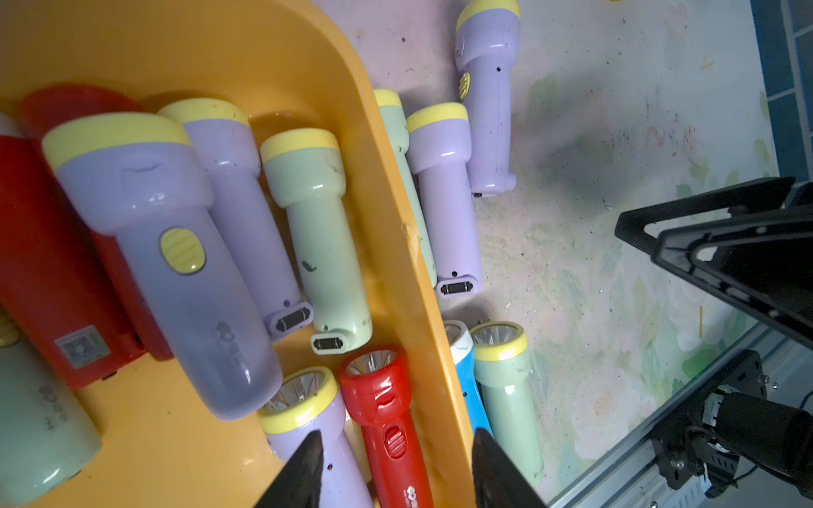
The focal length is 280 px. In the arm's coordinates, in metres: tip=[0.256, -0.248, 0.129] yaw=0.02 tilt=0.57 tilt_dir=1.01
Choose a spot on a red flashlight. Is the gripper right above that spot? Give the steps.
Red flashlight: at (374, 376)
Where the gripper would land: (345, 349)
Offset right in the image ≈ 0.011 m
Offset up in the image ≈ -0.006 m
Image right, in the arm's axes = (cos(yaw), sin(yaw)) = (cos(0.02), sin(0.02)) = (1.000, 0.020)
Image up, in the arm's axes = (-sin(yaw), cos(yaw)) = (-0.020, 1.000)
Move = offset right × image right + offset up × image up = 0.011 × (1.000, 0.020) + (-0.006) × (-0.020, 1.000) = (0.011, -0.006) m
Goal = tip + move = (0.256, -0.248) + (0.011, -0.006) = (0.267, -0.254) m
Length of the move = √(0.011² + (-0.006)²) = 0.013 m
Lined up (within 0.02 m)? 0.013 < 0.02, so yes
